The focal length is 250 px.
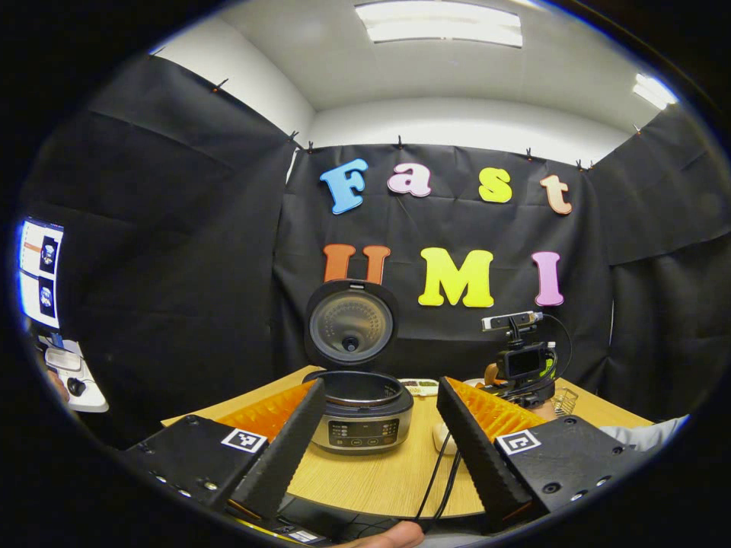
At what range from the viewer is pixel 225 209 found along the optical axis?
2.826 ft

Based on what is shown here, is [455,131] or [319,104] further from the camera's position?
[319,104]

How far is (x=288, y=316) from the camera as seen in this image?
3.523 feet

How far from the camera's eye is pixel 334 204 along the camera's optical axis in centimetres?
114.5

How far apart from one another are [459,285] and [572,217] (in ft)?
2.463

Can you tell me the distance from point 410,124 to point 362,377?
72.65 inches

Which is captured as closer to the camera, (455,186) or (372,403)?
(372,403)

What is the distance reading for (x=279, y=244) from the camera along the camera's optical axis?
3.658 feet

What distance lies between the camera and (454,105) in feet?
4.742

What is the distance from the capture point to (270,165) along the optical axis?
41.11 inches

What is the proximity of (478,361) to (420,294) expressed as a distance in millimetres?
428

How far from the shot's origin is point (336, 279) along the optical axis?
1.672 feet

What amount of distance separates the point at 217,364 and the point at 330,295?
0.714 meters

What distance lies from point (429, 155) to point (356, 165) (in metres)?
0.383

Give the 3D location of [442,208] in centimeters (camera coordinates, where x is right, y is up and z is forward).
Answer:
(34.4, 34.5, 103.6)

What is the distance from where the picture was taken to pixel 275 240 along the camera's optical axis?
1119 millimetres

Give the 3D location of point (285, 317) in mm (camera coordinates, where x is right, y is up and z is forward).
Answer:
(-378, -224, 1075)

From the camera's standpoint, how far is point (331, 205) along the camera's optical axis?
115.2 cm

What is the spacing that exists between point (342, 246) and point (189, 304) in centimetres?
71.3

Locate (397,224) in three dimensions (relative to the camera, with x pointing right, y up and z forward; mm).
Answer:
(140, 252, 1068)

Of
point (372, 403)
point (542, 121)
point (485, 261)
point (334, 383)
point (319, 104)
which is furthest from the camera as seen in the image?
point (319, 104)

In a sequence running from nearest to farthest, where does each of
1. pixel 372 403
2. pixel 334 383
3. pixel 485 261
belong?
pixel 372 403 → pixel 334 383 → pixel 485 261
